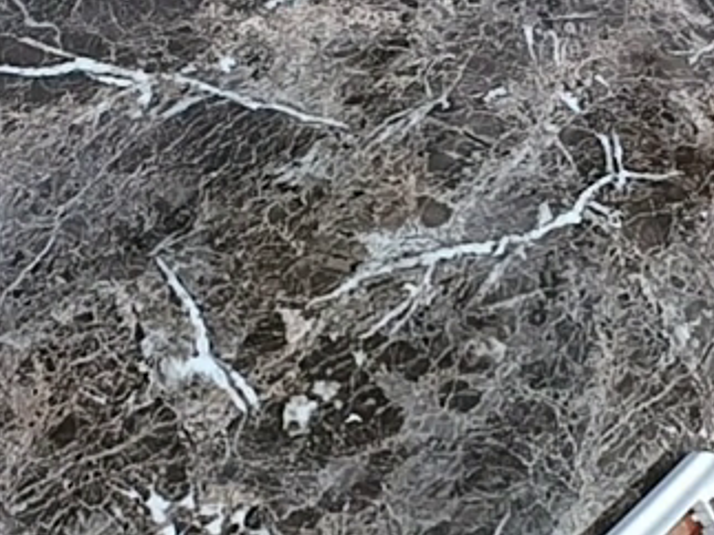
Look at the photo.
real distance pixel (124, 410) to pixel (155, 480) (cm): 2.9
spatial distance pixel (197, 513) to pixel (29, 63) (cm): 20.5
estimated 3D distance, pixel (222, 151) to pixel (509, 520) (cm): 20.0
